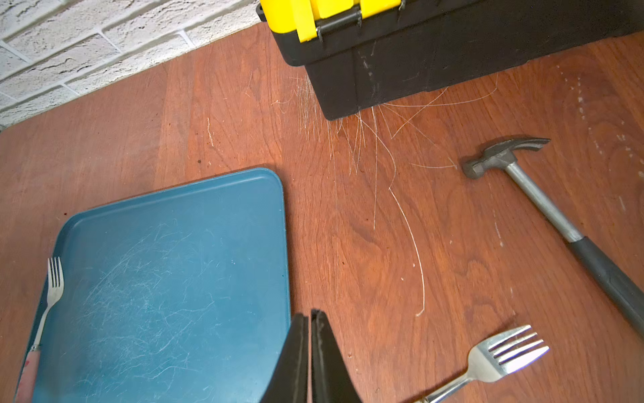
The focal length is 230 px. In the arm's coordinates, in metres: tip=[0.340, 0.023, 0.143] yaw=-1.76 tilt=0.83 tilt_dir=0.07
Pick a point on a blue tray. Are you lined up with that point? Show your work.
Blue tray: at (168, 321)
Spot straight below the gripper: (313, 326)
Offset right in the image: about -0.213 m
Offset up in the image: about -0.026 m (measured parallel to the ground, though from here the point appears above the landing spot)
Image right, in the arm's axes = (cos(yaw), sin(yaw)) = (cos(-1.76), sin(-1.76)) = (-0.188, -0.982)
Image up, in the arm's axes = (-sin(yaw), cos(yaw)) = (0.982, -0.188)
Move = offset right * image right + offset up * image up = -0.213 * (-0.188, -0.982) + (-0.026) * (0.982, -0.188) = (0.015, 0.214) m
New position = tip + move = (0.340, 0.023) + (0.015, 0.214) = (0.355, 0.237) m
Distance to move = sqrt(0.015^2 + 0.214^2) = 0.215 m
Lined up (within 0.02 m)? 0.215 >= 0.02, so no
